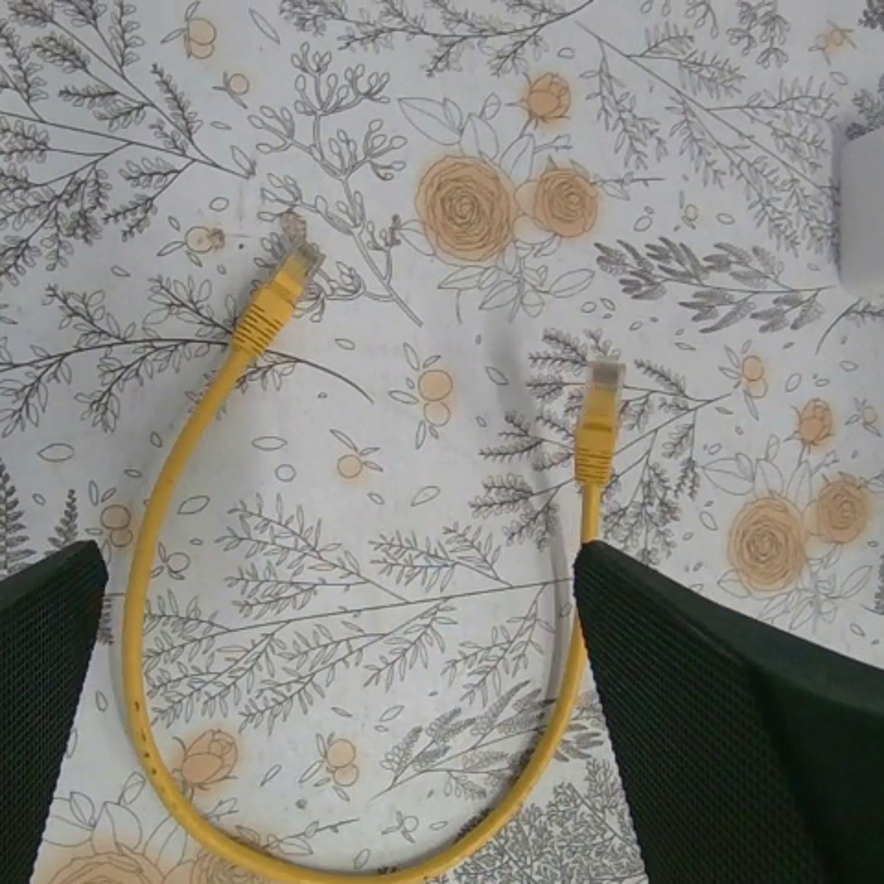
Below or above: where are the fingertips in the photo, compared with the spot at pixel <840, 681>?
Above.

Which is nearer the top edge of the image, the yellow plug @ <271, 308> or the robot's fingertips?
The yellow plug @ <271, 308>.

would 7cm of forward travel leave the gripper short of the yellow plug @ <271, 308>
Yes.

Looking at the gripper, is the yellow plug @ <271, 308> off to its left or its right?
Left.

